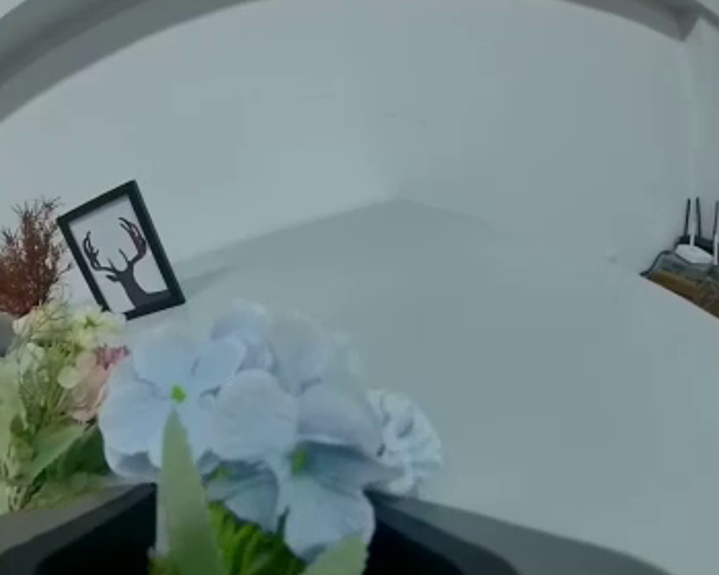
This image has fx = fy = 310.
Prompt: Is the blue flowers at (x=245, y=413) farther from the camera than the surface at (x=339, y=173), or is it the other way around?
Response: The surface at (x=339, y=173) is farther.

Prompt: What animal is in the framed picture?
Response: A deer with antlers

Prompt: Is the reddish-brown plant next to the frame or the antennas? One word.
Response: Frame

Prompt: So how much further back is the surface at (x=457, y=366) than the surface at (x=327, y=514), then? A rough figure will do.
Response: It's 15 cm deeper.

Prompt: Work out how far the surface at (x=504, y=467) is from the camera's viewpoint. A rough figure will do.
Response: The depth is 14 cm.

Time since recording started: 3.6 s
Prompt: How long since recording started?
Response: It has been 3.6 s since recording started.

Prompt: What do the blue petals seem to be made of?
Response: Thin fabric

